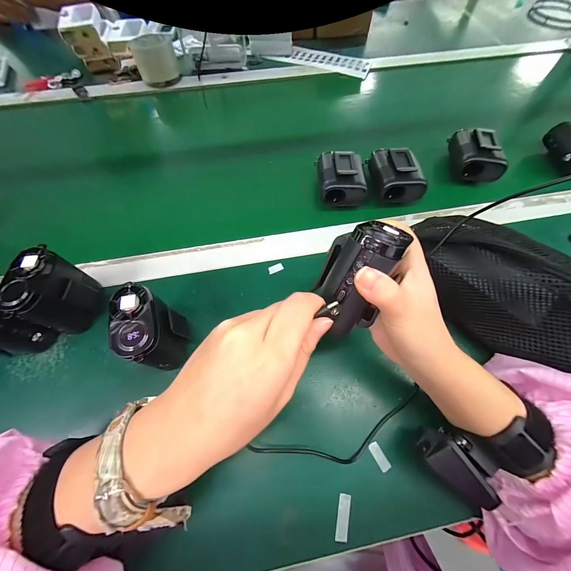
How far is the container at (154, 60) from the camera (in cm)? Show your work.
Opposite edges: (148, 33), (161, 87)
Real size: about 11.5 cm
Size in the image = sqrt((161 - 148)^2 + (87 - 33)^2) = 56 px
Focal length: about 250 px
Distance from the camera = focal length * real size / size in the image = 250 * 11.5 / 56 = 51.3 cm
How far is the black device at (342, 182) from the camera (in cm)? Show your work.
Opposite edges: (342, 151), (342, 207)
Real size: about 8.4 cm
Size in the image = 207 - 151 = 56 px
Distance from the camera = focal length * real size / size in the image = 250 * 8.4 / 56 = 37.5 cm
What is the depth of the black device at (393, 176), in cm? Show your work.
Opposite edges: (369, 179), (426, 180)
Real size: about 8.5 cm
Size in the image = sqrt((426 - 369)^2 + (180 - 179)^2) = 57 px
Distance from the camera = focal length * real size / size in the image = 250 * 8.5 / 57 = 37.3 cm
